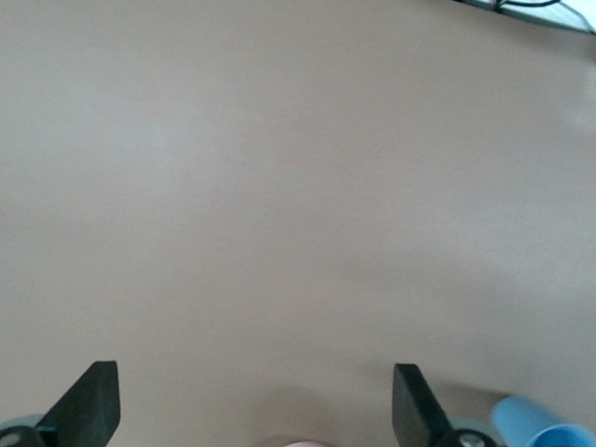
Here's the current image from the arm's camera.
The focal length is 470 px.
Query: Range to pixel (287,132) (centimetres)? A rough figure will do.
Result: About 59cm.
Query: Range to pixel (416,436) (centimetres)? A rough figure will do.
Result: About 12cm.
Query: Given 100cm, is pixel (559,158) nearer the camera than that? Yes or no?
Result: Yes.
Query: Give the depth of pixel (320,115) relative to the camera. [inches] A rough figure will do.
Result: About 23in.
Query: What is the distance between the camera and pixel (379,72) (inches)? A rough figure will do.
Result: About 23in.
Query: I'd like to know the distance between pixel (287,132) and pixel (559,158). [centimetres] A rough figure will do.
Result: About 35cm.
